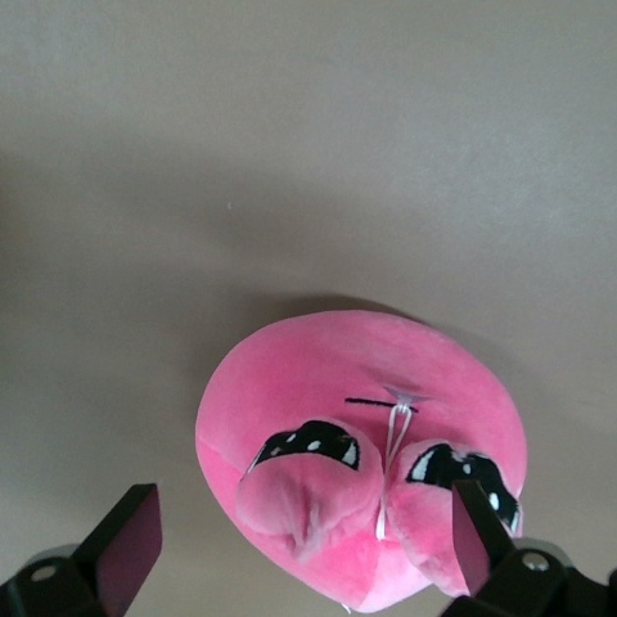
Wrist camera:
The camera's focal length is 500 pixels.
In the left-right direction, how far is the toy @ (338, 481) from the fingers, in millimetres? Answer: Right by 11 millimetres
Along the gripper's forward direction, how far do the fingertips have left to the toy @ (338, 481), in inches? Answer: 1.3 inches
